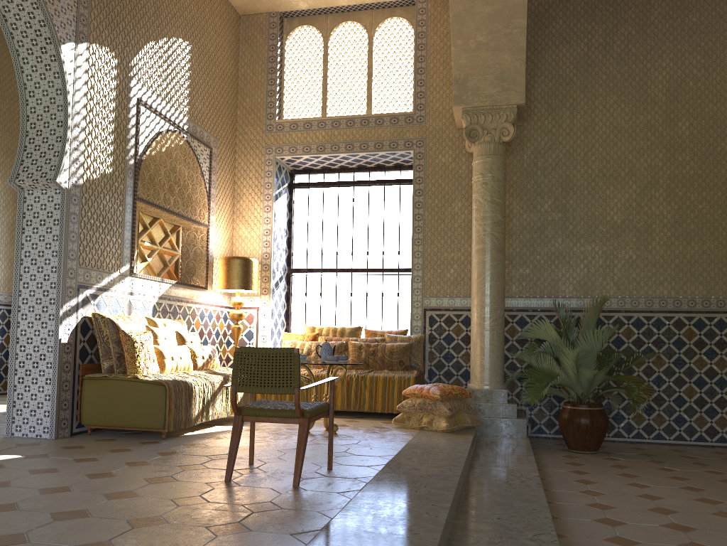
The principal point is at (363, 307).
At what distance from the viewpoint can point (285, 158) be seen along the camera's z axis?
12785 millimetres

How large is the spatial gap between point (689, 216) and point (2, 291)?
44.9 feet

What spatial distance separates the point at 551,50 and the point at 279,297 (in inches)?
277

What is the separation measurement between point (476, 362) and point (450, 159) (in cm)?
393

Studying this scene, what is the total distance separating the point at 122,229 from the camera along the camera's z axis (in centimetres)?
906

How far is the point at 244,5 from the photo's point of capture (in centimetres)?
1262

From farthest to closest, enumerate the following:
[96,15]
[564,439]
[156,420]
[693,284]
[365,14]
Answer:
[365,14], [693,284], [564,439], [96,15], [156,420]

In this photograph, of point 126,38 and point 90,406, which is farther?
point 126,38

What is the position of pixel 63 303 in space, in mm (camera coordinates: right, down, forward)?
(-3751, -53, 7862)

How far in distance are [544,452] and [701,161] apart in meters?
5.81

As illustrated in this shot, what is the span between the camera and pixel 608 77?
11367 mm

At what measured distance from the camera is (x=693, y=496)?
7015mm

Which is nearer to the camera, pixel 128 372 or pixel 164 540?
pixel 164 540

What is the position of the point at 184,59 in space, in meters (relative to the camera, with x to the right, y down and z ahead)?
(-3.07, -4.25, 10.76)

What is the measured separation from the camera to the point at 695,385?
10.7 meters

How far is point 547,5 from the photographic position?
11.7 meters

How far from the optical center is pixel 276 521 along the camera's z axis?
4.40 m

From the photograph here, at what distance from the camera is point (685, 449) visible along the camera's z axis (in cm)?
1034

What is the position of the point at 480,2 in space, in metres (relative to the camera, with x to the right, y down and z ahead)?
(1.87, -4.85, 9.98)

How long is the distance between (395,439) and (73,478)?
4043 mm

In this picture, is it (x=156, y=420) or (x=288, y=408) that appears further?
(x=156, y=420)

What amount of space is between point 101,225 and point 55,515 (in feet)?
16.8

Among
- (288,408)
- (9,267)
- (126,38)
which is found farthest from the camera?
(9,267)
